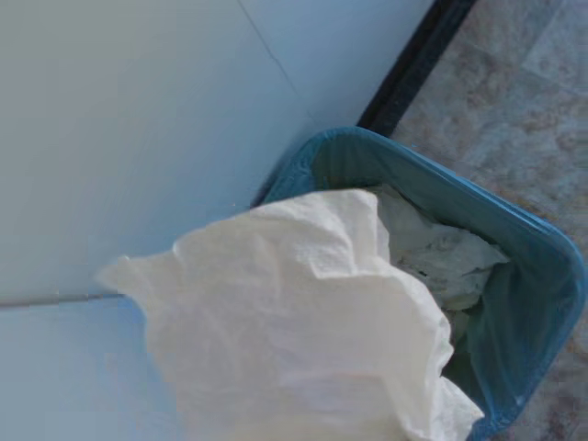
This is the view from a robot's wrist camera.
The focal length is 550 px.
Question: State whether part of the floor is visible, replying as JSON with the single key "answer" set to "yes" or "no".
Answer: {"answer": "yes"}

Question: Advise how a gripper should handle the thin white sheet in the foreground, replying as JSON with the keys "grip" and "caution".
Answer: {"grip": "pinch lightly", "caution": "avoid pulling hard, as it may tear"}

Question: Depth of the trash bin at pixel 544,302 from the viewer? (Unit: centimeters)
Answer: about 63.4 cm

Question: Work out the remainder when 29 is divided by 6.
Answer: The remainder is 5.

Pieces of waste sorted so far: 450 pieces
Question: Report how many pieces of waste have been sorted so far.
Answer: 450 pieces

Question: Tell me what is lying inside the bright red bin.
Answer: The bin is blue, with crumpled paper inside.

